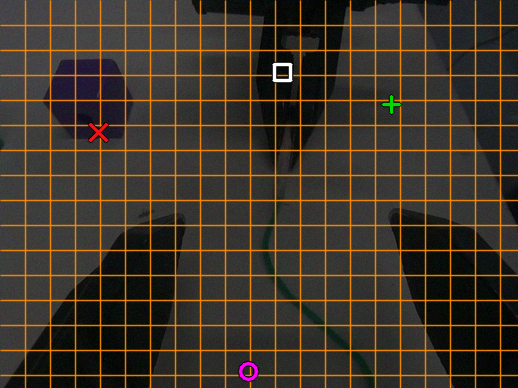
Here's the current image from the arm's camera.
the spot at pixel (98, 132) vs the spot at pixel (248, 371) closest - The spot at pixel (248, 371)
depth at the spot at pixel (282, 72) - 14.0 cm
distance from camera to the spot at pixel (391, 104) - 17.1 cm
